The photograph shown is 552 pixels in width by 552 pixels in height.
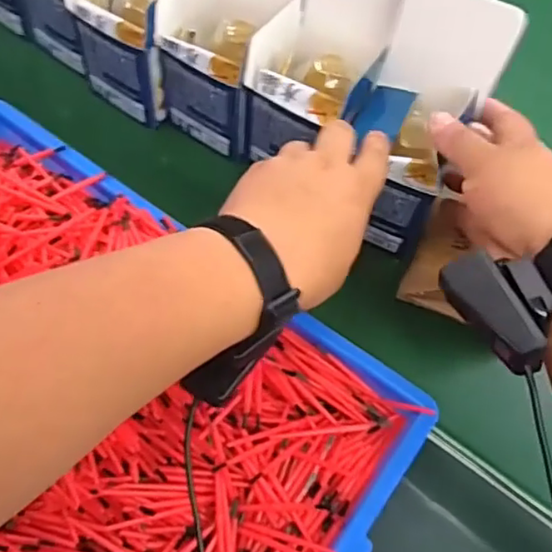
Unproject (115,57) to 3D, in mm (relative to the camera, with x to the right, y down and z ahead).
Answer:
(-139, -186, 514)

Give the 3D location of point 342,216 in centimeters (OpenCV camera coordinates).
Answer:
(3.8, -3.5, 35.3)

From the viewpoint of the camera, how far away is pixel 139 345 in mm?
266

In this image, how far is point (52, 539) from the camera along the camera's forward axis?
0.344 m

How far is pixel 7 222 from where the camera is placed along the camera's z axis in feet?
1.363

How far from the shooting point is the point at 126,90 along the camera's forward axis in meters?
0.540

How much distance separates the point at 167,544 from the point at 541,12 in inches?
28.23

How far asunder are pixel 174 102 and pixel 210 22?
75mm

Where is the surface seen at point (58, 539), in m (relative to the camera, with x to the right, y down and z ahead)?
(-0.126, 0.151, 0.343)

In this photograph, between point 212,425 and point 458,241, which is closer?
point 212,425

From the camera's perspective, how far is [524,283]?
33.0 centimetres

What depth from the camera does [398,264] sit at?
50.2 cm

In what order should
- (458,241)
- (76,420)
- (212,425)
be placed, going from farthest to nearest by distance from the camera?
(458,241) > (212,425) > (76,420)

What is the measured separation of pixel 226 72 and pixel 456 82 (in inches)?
6.89

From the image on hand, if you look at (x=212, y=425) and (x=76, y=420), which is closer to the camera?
(x=76, y=420)

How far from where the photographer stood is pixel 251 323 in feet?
1.013

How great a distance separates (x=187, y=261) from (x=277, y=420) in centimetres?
16.7

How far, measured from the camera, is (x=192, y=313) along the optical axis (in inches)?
11.22

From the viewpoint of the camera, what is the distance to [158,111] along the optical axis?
0.548 m

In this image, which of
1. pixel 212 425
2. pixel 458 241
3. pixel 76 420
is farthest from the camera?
pixel 458 241

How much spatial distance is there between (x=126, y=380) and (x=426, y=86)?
0.319 metres
